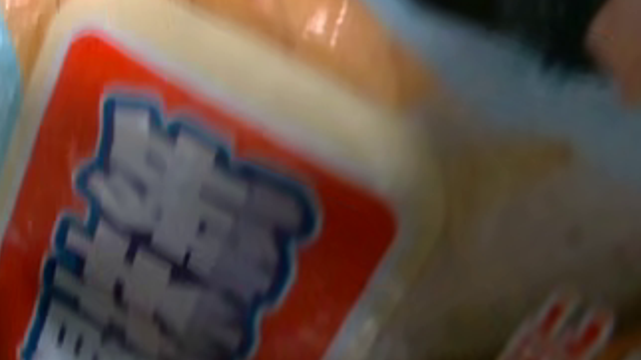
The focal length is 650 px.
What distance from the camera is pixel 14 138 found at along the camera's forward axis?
3.11 inches

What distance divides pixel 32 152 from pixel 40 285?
0.02 m

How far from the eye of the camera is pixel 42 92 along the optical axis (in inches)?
3.02

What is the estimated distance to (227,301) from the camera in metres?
0.08

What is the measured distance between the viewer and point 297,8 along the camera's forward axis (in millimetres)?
71

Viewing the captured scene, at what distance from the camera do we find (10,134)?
0.260ft

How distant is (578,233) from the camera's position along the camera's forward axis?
7.1 cm

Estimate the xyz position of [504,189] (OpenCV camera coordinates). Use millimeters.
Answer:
(19, 1, 71)

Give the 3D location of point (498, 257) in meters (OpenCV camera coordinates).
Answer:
(0.019, 0.008, 0.072)

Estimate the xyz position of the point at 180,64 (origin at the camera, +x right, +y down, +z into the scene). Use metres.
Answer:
(-0.016, -0.013, 0.073)

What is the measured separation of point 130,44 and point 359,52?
27mm

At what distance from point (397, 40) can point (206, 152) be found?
2.5 centimetres

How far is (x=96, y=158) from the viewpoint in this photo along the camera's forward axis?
7.6 cm

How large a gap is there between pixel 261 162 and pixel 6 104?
35 mm

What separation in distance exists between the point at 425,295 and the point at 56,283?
4.5 centimetres

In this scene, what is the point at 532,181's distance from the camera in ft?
0.23

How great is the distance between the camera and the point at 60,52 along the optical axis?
75 millimetres

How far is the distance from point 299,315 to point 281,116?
0.02 m
